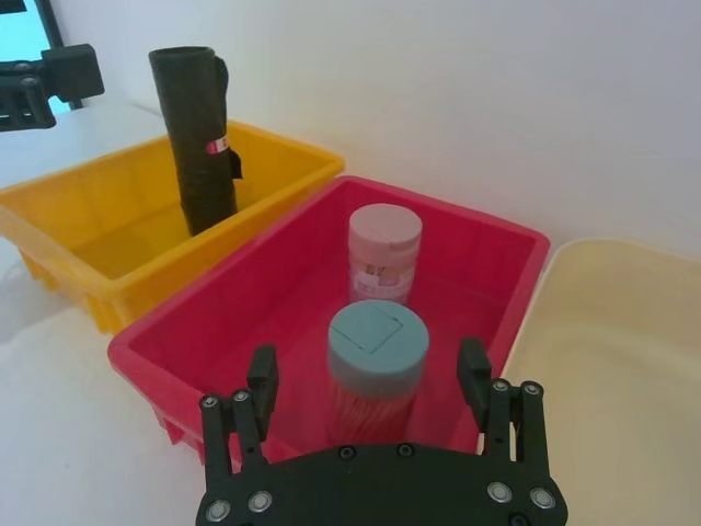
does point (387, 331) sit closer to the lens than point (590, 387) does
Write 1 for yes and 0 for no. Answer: 1
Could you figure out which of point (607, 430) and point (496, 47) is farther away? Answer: Point (496, 47) is the more distant one.
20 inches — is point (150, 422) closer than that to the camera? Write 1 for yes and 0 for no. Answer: 1
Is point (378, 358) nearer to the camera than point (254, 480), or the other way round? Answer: Point (254, 480) is in front.
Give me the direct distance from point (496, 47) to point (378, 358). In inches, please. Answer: Around 10.8 inches, point to point.
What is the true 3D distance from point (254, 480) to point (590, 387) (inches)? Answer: They're about 10.3 inches apart.
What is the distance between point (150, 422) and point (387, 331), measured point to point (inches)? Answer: My estimate is 6.2 inches.
